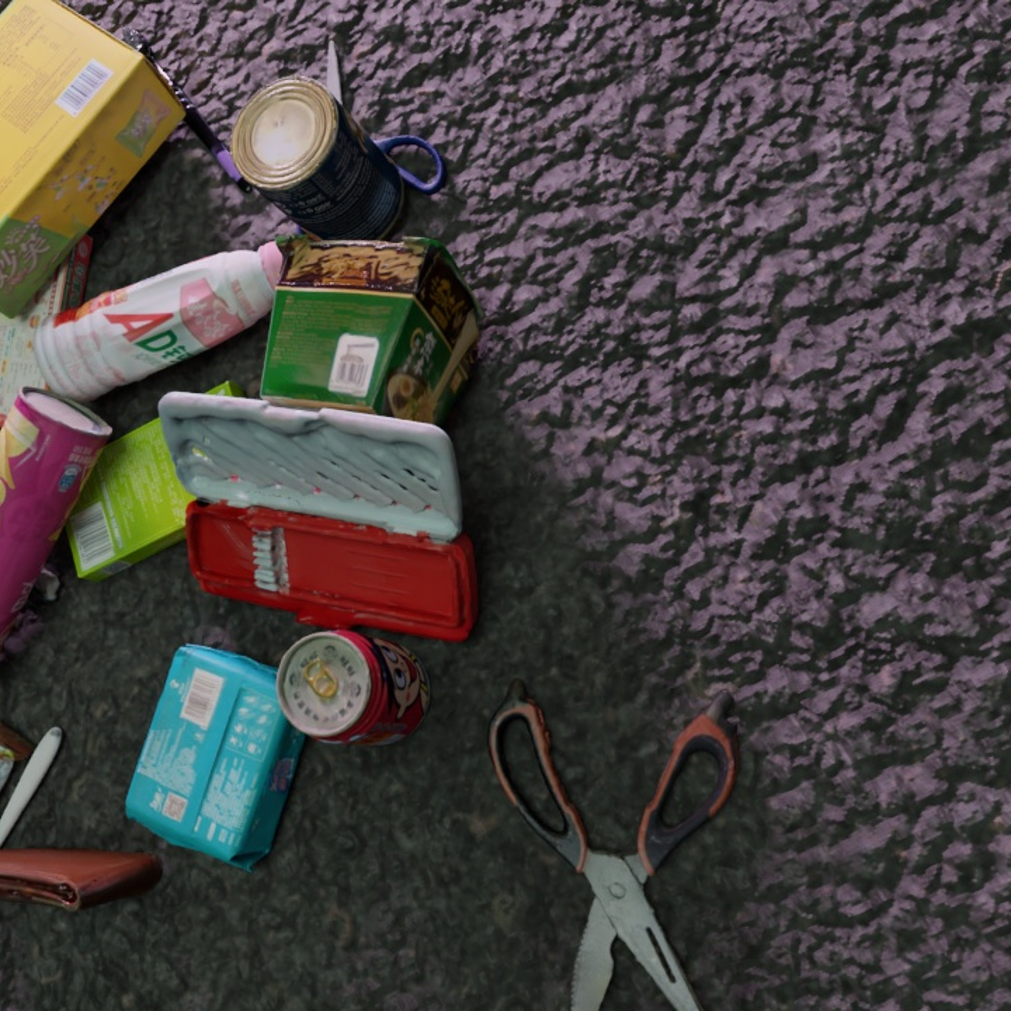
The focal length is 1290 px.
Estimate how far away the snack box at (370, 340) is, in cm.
79.0
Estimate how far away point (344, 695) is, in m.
0.743
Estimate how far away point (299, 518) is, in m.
0.776
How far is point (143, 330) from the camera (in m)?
0.871
